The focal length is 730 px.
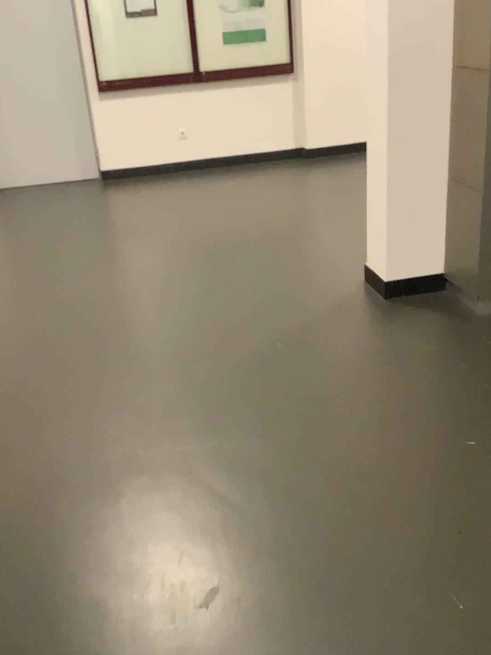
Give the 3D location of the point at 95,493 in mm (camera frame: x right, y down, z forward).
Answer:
(-488, 540, 2392)

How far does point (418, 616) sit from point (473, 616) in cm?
13

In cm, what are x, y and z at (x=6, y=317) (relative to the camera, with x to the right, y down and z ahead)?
(-127, -5, 389)

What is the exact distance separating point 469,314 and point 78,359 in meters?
1.82

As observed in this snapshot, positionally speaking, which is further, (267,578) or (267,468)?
(267,468)

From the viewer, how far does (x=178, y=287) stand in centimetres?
403

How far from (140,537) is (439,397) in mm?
1265

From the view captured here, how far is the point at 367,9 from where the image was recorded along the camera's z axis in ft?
11.3

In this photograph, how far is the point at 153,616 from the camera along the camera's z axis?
6.15 ft

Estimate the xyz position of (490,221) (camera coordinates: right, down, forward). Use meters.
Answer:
(1.11, -0.48, 3.33)

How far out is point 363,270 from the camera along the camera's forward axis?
13.5ft

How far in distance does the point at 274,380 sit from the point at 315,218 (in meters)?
2.25

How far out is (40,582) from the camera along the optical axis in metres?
2.02

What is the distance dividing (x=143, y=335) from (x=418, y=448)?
151 centimetres

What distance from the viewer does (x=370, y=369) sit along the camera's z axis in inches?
119

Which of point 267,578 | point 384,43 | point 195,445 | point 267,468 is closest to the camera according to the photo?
point 267,578

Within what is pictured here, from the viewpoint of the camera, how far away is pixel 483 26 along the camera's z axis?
9.97 ft

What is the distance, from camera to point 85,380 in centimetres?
313

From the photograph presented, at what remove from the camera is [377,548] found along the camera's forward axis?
2.05 metres

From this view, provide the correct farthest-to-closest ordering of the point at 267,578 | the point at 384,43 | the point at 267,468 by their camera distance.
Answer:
the point at 384,43, the point at 267,468, the point at 267,578

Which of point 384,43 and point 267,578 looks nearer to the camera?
point 267,578

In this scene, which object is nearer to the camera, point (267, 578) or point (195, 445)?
point (267, 578)

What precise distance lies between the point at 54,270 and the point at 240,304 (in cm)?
136
